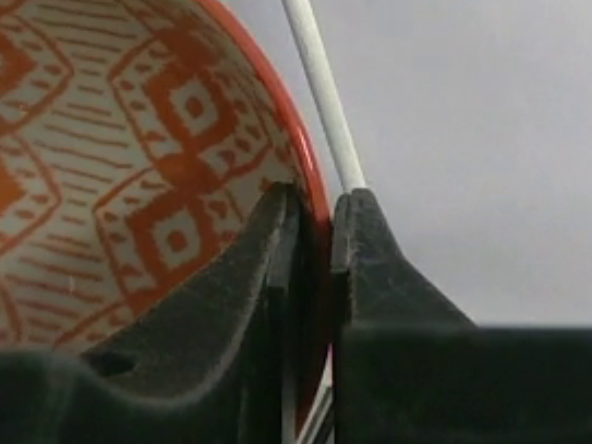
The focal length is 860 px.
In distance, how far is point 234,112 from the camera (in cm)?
17.2

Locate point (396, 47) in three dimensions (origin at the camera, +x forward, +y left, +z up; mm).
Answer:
(429, -51, 89)

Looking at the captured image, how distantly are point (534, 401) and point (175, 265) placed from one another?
0.157m

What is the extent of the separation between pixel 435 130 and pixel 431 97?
0.066ft

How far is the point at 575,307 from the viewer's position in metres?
0.493

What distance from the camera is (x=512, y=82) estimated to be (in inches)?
16.42

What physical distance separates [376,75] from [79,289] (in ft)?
0.936

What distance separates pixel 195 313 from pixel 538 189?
385 millimetres

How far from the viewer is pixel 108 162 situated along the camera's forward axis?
18.3 cm

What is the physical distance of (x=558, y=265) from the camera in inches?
18.85

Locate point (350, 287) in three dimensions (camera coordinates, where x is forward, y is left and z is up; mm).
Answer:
(99, -6, -7)

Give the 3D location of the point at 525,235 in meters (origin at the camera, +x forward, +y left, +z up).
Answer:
(0.473, -0.127, -0.007)

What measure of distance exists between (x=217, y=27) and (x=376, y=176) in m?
0.345

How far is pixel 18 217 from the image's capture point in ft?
0.609

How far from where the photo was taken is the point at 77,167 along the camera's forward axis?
0.184 metres

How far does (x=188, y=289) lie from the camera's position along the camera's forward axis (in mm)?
102

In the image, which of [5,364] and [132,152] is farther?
[132,152]

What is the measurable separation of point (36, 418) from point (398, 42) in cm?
40.9

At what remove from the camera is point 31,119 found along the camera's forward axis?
181 millimetres

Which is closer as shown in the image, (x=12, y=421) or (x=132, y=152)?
(x=12, y=421)
